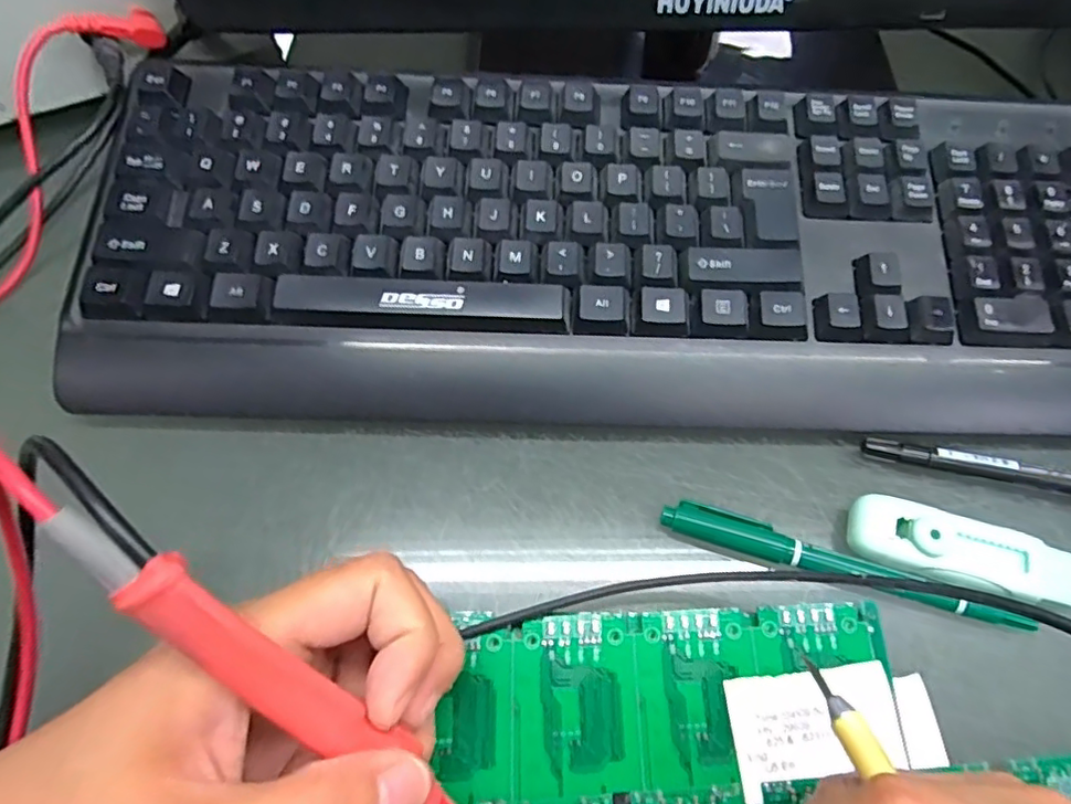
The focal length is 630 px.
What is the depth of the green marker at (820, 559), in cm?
23.5
